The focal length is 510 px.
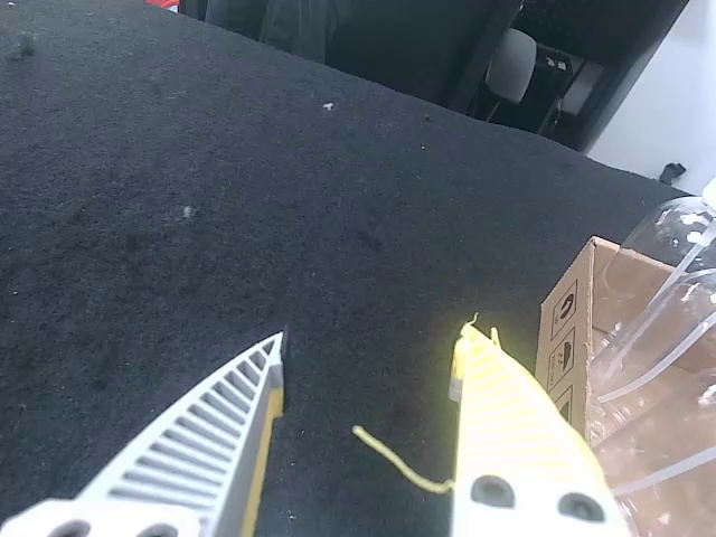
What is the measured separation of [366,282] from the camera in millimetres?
296

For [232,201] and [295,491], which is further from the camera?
[232,201]

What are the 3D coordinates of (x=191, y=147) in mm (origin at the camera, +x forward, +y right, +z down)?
(353, -106, -80)

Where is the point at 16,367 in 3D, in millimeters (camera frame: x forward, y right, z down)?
(218, -141, 45)

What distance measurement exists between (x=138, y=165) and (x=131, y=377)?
0.523 feet

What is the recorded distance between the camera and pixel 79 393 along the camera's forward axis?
212 millimetres

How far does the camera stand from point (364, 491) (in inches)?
8.42

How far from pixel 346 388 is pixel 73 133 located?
0.814 feet

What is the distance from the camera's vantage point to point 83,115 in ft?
1.159

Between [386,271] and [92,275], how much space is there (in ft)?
0.522

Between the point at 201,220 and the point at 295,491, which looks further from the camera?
the point at 201,220

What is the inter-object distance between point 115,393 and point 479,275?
0.710 ft

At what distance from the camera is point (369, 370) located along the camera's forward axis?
9.98 inches

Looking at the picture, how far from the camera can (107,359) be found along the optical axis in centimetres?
22.5

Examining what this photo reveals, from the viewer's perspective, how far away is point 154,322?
24.4 cm

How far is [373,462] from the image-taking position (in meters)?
0.223

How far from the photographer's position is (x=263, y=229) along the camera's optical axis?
30.8cm

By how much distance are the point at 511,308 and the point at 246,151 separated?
209 mm

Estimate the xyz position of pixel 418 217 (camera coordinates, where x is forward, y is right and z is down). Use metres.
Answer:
(0.351, 0.050, -0.032)

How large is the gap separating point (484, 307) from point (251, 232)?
0.147 metres
